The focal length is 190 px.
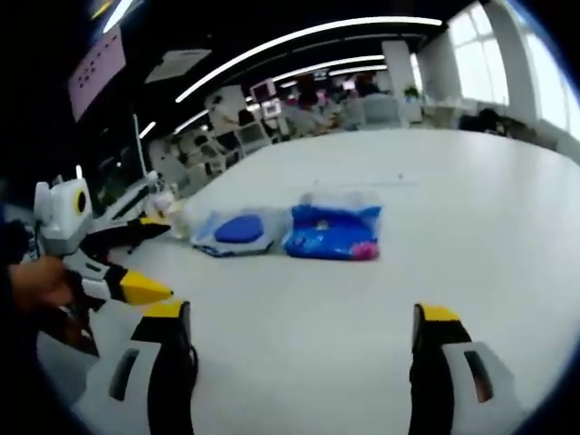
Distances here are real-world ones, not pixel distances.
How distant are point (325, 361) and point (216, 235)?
297 mm

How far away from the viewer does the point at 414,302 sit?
0.527ft

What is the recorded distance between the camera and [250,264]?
278 mm

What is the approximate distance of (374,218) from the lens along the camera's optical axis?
24.0cm

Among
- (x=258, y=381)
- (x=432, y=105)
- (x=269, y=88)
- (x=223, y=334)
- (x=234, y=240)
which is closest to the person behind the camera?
(x=258, y=381)

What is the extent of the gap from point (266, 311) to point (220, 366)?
0.288ft

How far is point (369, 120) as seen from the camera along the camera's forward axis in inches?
66.04

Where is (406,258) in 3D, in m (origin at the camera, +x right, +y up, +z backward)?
(0.133, -0.046, -0.209)

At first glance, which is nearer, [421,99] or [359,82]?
[421,99]

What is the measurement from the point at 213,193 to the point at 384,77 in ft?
18.666

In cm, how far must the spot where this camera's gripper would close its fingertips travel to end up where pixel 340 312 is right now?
7.3

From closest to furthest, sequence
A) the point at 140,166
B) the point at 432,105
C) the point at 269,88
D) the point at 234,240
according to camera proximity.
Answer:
1. the point at 234,240
2. the point at 140,166
3. the point at 432,105
4. the point at 269,88

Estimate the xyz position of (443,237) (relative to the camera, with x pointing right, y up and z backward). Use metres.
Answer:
(0.201, -0.023, -0.212)

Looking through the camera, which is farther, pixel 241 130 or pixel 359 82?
pixel 359 82

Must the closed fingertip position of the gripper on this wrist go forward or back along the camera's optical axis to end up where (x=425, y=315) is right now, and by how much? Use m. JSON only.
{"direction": "back", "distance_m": 0.053}

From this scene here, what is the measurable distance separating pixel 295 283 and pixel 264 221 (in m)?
0.149

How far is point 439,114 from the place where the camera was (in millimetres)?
2223

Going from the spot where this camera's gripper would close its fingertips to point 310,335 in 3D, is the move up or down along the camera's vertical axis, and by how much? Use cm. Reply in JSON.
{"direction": "down", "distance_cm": 5.8}

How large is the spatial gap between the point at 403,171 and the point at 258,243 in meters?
0.357

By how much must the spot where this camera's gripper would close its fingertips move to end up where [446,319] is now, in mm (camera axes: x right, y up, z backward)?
(62, 7, 63)

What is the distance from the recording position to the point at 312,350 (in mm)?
153

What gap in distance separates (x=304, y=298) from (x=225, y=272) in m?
0.140

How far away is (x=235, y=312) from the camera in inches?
8.30

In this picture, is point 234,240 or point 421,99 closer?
point 234,240

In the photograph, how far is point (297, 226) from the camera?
28.6 centimetres

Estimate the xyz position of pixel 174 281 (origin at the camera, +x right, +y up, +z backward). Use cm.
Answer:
(-22.6, -10.9, -28.4)

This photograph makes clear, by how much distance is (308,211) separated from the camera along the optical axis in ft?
0.904
